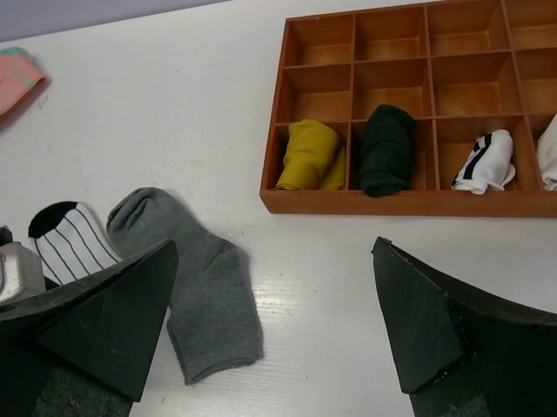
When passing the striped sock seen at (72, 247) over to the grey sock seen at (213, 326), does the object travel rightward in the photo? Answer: yes
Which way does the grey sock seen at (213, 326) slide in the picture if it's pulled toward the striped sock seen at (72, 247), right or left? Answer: left
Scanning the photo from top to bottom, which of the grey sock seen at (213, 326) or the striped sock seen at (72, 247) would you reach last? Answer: the grey sock
